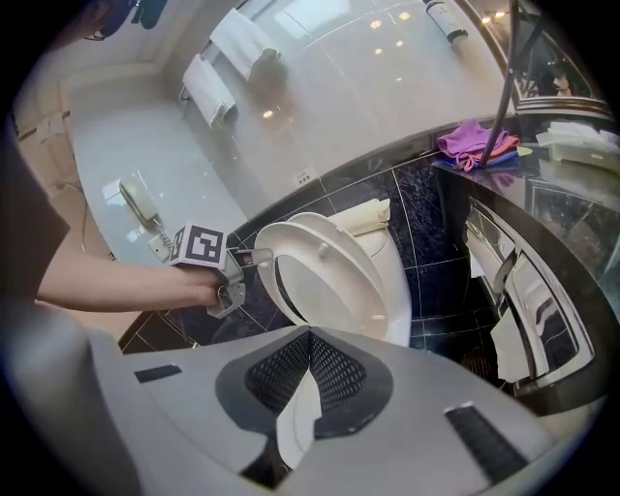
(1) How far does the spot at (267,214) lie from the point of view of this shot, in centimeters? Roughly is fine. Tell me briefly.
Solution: Along the camera's viewing axis, the spot at (267,214) is 66 cm out.
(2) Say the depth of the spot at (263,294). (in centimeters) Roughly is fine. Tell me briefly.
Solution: The spot at (263,294) lies at roughly 74 cm from the camera.
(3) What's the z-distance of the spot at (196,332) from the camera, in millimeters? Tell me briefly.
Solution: From the lens, the spot at (196,332) is about 436 mm away.
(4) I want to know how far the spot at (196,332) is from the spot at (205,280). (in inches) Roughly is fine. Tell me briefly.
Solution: The spot at (205,280) lies at a distance from the spot at (196,332) of about 18 in.
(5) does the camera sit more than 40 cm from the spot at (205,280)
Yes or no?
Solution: No.
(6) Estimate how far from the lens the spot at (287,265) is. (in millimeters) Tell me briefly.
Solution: The estimated depth of the spot at (287,265) from the camera is 482 mm.
